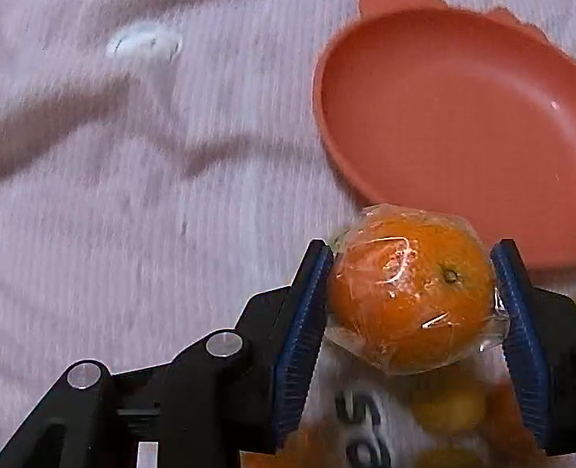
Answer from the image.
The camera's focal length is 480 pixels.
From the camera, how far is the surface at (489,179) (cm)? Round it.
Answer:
Around 20 centimetres.
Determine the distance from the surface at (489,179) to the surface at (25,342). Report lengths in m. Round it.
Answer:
Roughly 0.20 metres in a straight line.
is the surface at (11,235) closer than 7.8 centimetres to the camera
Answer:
No.
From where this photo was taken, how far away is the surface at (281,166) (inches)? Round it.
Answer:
Estimated at 8 inches.
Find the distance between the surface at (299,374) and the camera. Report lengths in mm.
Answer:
Maybe 89 millimetres.
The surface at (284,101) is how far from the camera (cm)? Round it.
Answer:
Approximately 21 centimetres.
